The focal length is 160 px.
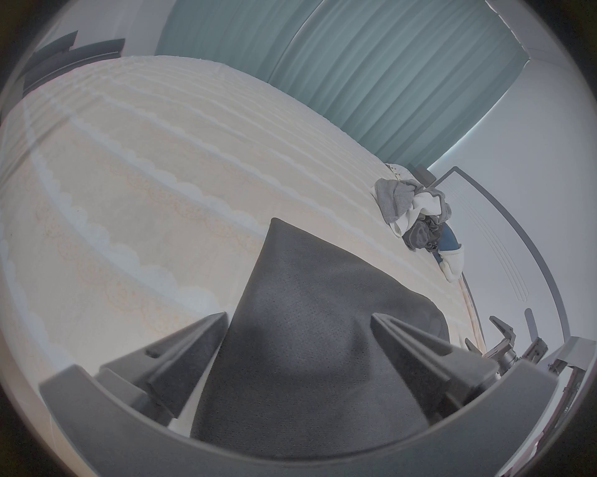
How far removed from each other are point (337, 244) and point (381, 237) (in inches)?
5.24

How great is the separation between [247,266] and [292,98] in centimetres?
119.2

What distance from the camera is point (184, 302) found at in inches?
3.13

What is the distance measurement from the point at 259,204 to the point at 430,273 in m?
0.449

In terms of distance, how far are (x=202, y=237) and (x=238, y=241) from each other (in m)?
0.027

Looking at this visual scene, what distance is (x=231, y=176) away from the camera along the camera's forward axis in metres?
0.156

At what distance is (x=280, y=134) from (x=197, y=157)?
20.9 centimetres

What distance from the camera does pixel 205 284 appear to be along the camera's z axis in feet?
0.303

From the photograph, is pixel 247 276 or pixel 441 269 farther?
pixel 441 269

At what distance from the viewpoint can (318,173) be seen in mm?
275

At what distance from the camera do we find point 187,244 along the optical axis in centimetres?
9.8

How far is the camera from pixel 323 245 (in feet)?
0.474

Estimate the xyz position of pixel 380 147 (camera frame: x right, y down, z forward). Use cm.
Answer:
(78.4, -86.5, 130.3)

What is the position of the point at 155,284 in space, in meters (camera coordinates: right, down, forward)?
(-0.084, 0.027, 0.074)

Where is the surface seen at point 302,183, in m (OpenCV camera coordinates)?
(0.008, -0.078, 0.223)

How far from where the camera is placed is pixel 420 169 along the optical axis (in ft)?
4.155

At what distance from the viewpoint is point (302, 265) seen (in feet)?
0.404

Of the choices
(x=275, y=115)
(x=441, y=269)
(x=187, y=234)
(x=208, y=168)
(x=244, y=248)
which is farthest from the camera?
(x=441, y=269)

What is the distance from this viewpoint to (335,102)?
1.109 metres

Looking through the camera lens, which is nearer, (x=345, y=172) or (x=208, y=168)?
(x=208, y=168)

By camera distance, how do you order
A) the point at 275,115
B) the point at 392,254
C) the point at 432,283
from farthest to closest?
the point at 275,115, the point at 432,283, the point at 392,254

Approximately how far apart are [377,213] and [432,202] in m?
0.161

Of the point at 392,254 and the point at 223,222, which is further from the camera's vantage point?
the point at 392,254
